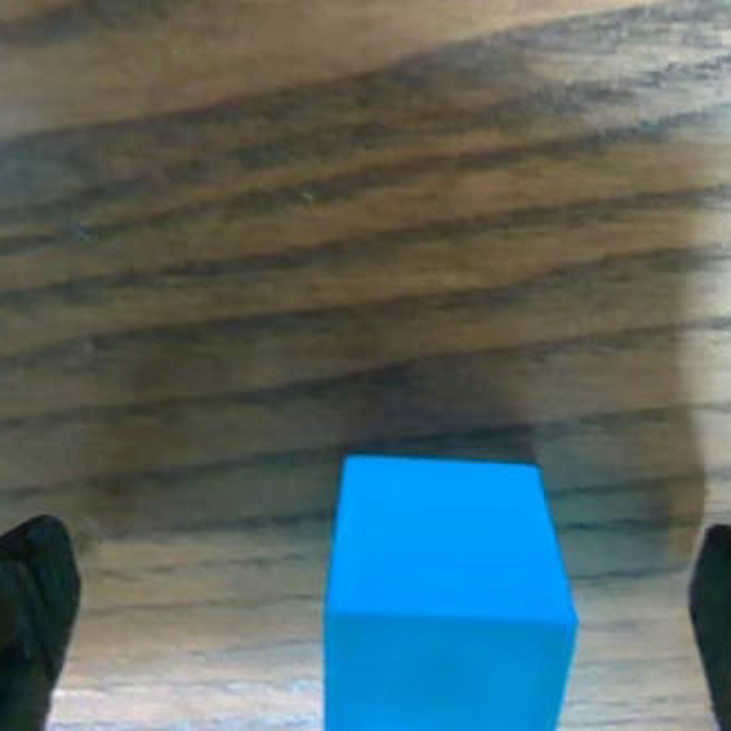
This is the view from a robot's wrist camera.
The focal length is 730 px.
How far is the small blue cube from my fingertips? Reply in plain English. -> Estimated at 28 millimetres.
